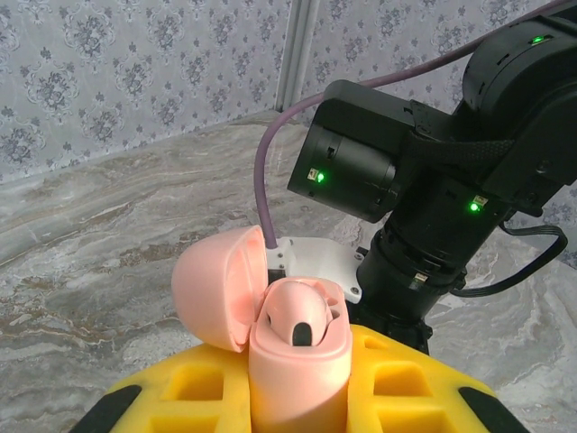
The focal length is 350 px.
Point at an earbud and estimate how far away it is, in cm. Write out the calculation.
Location: (297, 310)
Opposite edges: (266, 301), (326, 326)
Size in the image = √((326 − 266)² + (326 − 301)²) = 65 px
Physical size ≈ 1.2 cm
Distance = focal length × physical size ÷ size in the image = 350 × 1.2 ÷ 65 = 6.5 cm
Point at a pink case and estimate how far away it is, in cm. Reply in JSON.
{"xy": [225, 304], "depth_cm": 5.8}
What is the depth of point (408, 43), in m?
0.627
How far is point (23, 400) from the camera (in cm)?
27.1
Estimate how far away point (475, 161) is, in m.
0.154
